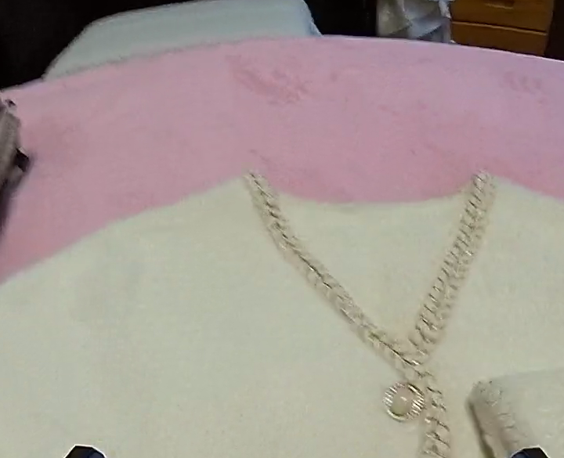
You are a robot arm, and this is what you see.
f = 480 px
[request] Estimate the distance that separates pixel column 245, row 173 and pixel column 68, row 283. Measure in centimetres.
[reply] I'd say 16.4 centimetres.
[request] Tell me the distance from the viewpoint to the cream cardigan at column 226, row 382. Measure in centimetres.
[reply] Approximately 25.8 centimetres.
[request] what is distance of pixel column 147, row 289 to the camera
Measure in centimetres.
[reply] It's roughly 31.1 centimetres from the lens.
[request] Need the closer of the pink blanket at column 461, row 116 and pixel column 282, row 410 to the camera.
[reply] That's pixel column 282, row 410.
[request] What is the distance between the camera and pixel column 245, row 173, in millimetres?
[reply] About 393 millimetres from the camera.
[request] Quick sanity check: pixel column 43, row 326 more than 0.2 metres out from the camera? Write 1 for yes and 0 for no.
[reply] 1
